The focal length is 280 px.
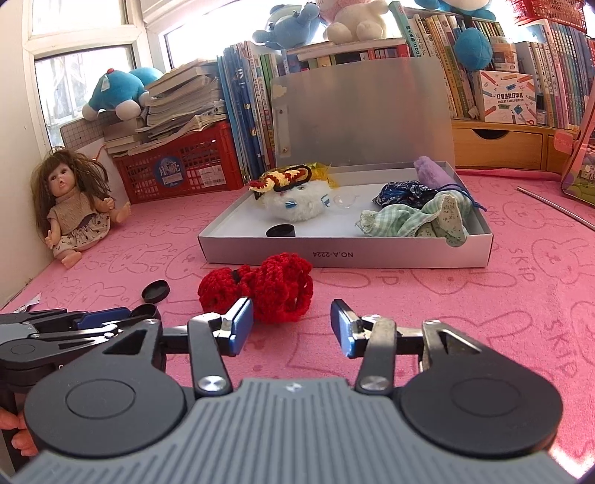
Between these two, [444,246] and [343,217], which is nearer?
[444,246]

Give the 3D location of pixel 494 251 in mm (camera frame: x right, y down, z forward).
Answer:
(195, 14, 222)

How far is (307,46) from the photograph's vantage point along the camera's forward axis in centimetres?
42.9

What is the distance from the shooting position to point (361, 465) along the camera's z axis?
3.3 centimetres

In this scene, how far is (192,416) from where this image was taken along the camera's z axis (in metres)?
0.044

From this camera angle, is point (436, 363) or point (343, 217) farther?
point (343, 217)

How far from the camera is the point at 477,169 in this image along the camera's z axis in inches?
15.75

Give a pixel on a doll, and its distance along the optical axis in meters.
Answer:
(71, 209), 0.431 meters

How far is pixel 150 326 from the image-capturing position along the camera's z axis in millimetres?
80

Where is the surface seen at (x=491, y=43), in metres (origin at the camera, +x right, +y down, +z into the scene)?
(0.346, -0.344, 0.302)

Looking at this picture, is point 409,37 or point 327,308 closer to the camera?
point 327,308

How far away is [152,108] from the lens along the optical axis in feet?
1.724

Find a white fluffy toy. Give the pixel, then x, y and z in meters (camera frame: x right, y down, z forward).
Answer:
(294, 203), at (-0.001, -0.042, 0.336)

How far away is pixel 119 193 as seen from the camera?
2.104 feet

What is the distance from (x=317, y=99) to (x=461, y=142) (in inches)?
10.42

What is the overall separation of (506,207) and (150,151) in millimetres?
710

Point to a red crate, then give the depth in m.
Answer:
(179, 171), 0.582 m

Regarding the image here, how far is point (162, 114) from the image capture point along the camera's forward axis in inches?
20.31

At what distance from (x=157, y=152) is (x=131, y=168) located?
116mm

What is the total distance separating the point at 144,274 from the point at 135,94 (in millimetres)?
483
